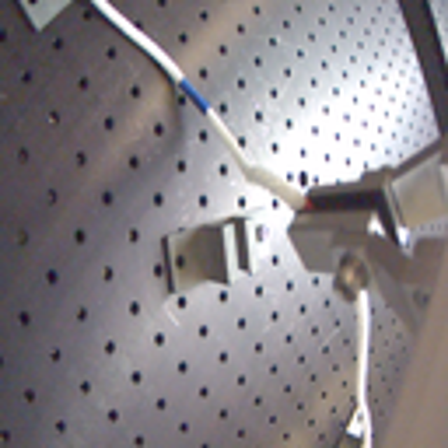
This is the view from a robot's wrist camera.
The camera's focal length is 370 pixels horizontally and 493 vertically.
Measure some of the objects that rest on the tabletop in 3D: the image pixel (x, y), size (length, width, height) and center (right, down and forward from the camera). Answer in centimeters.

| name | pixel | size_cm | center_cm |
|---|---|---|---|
| gray metal bracket | [229, 250] | [8.0, 3.4, 2.9] | [0.2, 1.5, 24.8] |

